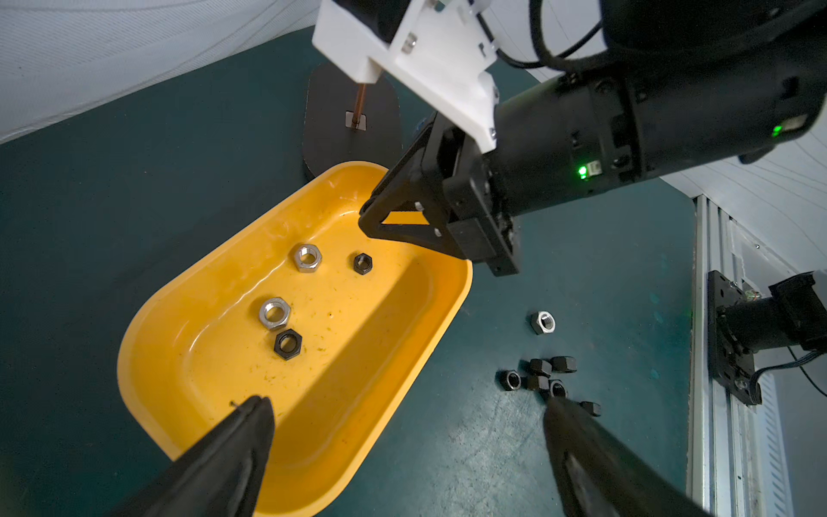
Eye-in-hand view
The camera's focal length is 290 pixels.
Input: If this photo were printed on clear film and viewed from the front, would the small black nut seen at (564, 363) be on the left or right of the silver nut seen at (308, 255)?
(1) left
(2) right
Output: 2
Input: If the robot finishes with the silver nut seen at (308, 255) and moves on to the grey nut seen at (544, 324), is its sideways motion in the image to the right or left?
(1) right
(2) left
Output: 1
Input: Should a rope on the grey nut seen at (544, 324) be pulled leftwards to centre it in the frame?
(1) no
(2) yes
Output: 2
